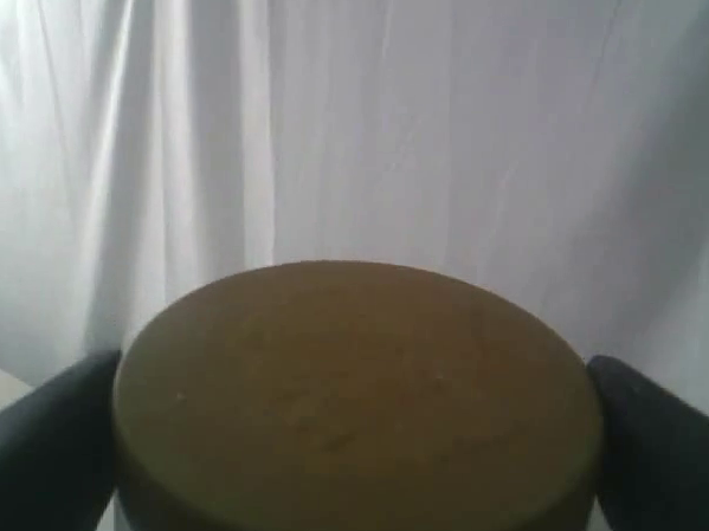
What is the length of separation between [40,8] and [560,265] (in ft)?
3.248

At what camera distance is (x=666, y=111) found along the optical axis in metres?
0.488

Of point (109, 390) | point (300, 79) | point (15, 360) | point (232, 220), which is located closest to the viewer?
point (109, 390)

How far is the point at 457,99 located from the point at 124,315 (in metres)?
0.807

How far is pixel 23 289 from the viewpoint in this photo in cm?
132.4

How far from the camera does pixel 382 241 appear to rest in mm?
690

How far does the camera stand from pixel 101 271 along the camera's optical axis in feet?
3.714

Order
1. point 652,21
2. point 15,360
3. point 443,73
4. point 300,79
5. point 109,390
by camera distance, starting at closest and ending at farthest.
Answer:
point 109,390 < point 652,21 < point 443,73 < point 300,79 < point 15,360

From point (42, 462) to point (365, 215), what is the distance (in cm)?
61.7

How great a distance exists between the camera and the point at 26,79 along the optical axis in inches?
43.40

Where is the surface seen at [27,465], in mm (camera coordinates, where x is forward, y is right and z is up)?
(84, -46, -28)

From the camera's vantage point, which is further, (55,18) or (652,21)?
(55,18)

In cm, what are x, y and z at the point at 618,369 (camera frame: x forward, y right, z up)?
(11.0, 4.9, -1.9)

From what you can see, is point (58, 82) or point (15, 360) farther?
point (15, 360)

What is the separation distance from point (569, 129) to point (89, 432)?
1.698 ft

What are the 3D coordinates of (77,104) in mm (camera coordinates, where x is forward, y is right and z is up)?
(1029, -490, 285)

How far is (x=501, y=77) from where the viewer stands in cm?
55.1

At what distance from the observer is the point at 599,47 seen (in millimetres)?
500

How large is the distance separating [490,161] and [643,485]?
512 mm

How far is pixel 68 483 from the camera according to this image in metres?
0.095

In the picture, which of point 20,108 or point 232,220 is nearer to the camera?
point 232,220

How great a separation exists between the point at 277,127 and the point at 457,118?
26.0cm

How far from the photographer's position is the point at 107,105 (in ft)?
3.209
